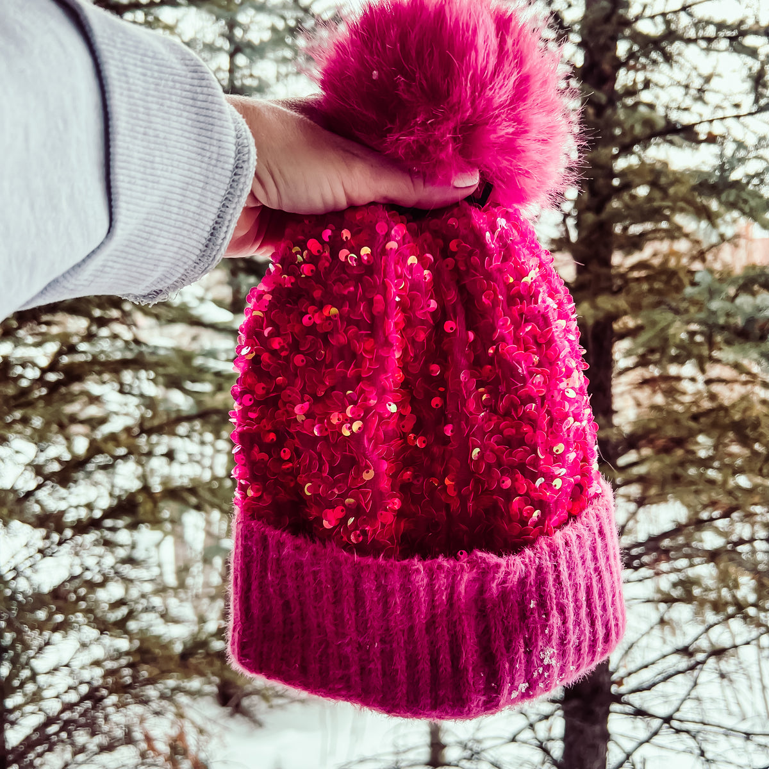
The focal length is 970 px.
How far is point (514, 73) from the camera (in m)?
0.53
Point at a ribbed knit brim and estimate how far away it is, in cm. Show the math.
Pixel: (428, 618)
Edge pixels: (231, 623), (622, 611)
Span in pixels = sqrt((622 - 231)^2 + (623 - 611)^2) = 391 px
Actual span ≈ 21.0 cm
Distance from the camera = focal length * actual span / span in pixels = 970 * 21.0 / 391 = 52.1 cm
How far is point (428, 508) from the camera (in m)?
0.54
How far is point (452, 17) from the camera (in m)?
0.52
